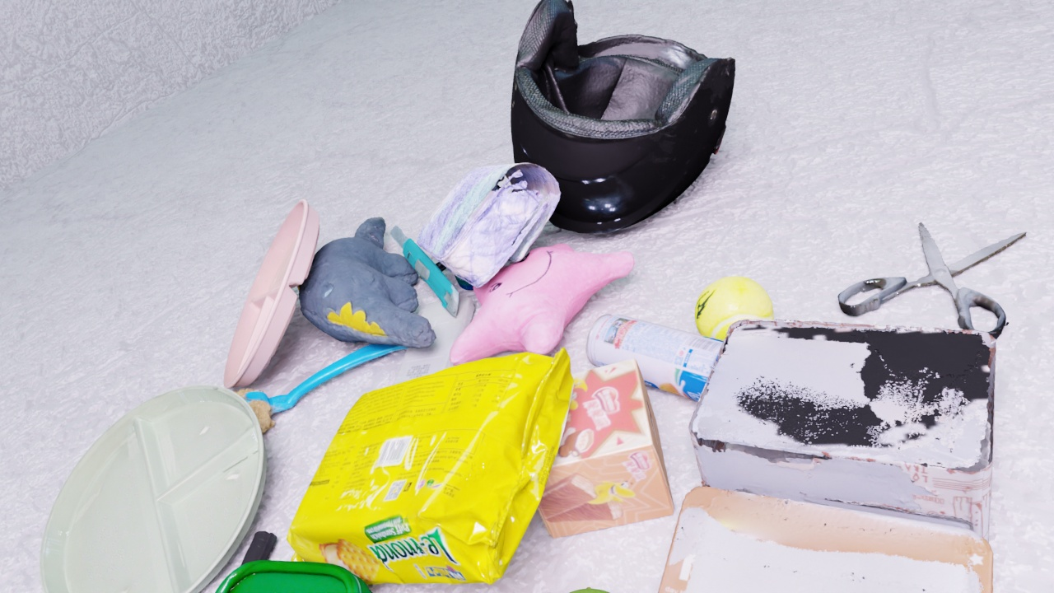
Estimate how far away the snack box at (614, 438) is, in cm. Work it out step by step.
Opposite edges: (590, 369), (623, 525)
Real size across the line of sight: about 12.0 cm
Size in the image = sqrt((623 - 590)^2 + (525 - 369)^2) = 159 px
Focal length: about 760 px
Depth = focal length * real size / size in the image = 760 * 12.0 / 159 = 57.4 cm
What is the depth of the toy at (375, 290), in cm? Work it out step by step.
Opposite edges: (298, 293), (416, 293)
Real size across the line of sight: about 13.6 cm
Size in the image = 416 - 298 = 118 px
Depth = focal length * real size / size in the image = 760 * 13.6 / 118 = 87.6 cm
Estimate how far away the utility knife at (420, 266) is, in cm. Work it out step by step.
Opposite edges: (393, 227), (458, 310)
Real size across the line of sight: about 12.0 cm
Size in the image = sqrt((458 - 393)^2 + (310 - 227)^2) = 105 px
Depth = focal length * real size / size in the image = 760 * 12.0 / 105 = 86.9 cm
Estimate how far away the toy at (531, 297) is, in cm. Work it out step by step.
Opposite edges: (455, 365), (616, 252)
Real size across the line of sight: about 19.7 cm
Size in the image = sqrt((616 - 455)^2 + (365 - 252)^2) = 197 px
Depth = focal length * real size / size in the image = 760 * 19.7 / 197 = 76.0 cm
